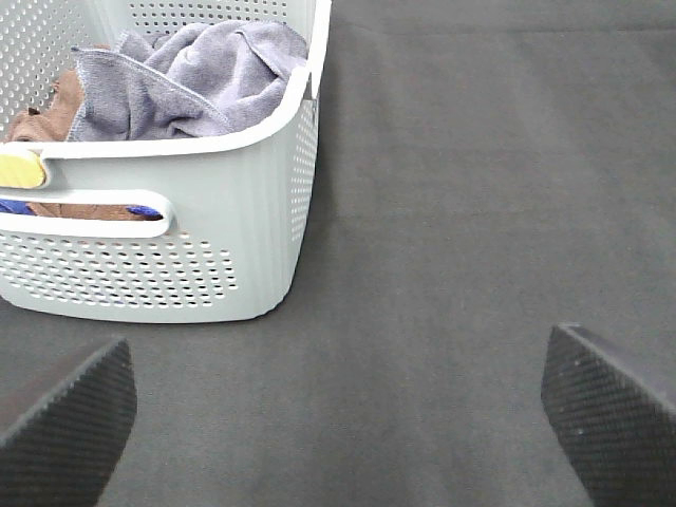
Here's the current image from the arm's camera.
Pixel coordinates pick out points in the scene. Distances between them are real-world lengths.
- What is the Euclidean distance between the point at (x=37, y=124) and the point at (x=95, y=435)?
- 422 mm.
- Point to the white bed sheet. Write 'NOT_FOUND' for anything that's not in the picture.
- NOT_FOUND
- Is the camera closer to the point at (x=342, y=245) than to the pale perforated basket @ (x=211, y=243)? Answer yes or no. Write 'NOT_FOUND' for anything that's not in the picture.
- No.
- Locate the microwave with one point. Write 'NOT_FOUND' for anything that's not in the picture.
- NOT_FOUND
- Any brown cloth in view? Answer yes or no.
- Yes.
